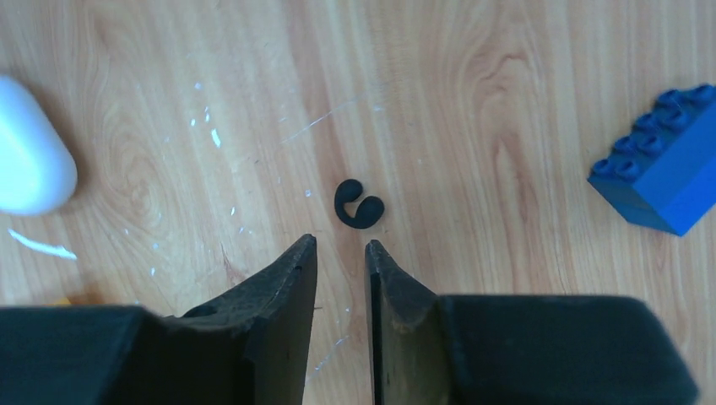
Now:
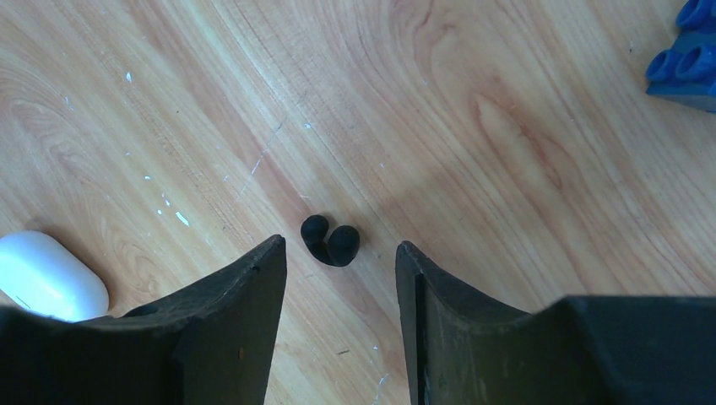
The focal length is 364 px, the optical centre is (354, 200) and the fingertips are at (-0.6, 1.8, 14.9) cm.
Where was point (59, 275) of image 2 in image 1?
[35, 141]
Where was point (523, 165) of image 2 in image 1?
[509, 198]
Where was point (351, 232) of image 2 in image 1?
[379, 204]
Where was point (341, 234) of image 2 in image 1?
[374, 201]
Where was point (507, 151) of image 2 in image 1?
[503, 185]
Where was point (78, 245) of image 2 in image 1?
[62, 116]
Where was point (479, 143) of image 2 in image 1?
[489, 173]
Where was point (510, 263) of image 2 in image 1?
[476, 265]
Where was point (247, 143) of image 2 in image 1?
[319, 98]
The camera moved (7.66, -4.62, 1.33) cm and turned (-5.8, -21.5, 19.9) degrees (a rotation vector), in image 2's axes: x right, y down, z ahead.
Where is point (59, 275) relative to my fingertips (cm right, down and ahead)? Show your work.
Same point in image 1: (35, 141)
Lens distortion: small
Without the rotation = (35, 141) rotated by (5.8, 21.5, -19.9) degrees = (214, 189)
Parallax in x = 214 - 59 = 155 px
Pixels from centre = 214 - 354 = -140 px
Depth = (focal length * move right - pixels from centre * move ahead) / parallax = (364 * 7.66 - (-140) * 1.33) / 155 = (2788.24 - (-186.2)) / 155 = 2974.44 / 155 = 19.2 cm
Right of the camera ~ -15.8 cm
Down from the camera ~ 4.0 cm
Offset = (right, down, depth) - fingertips = (-15.8, 4.0, 19.2) - (-0.6, 1.8, 14.9) = (-15.2, 2.2, 4.3) cm
Is that point where the fingertips would close? no
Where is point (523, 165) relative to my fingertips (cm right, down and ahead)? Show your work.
Same point in image 1: (509, 198)
Lens distortion: small
Without the rotation = (509, 198) rotated by (5.8, 21.5, -19.9) degrees = (692, 58)
Parallax in x = 692 - 523 = 169 px
Pixels from centre = 692 - 354 = 338 px
Depth = (focal length * move right - pixels from centre * move ahead) / parallax = (364 * 7.66 - 338 * 1.33) / 169 = (2788.24 - 449.54) / 169 = 2338.7 / 169 = 13.8 cm
Right of the camera = (x - centre x) * depth / focal length = (523 - 354) * 13.8 / 364 = 6.4 cm
Down from the camera = (y - centre y) * depth / focal length = (165 - 200) * 13.8 / 364 = -1.3 cm
Offset = (right, down, depth) - fingertips = (6.4, -1.3, 13.8) - (-0.6, 1.8, 14.9) = (7.0, -3.1, -1.1) cm
Is that point where the fingertips would close? no
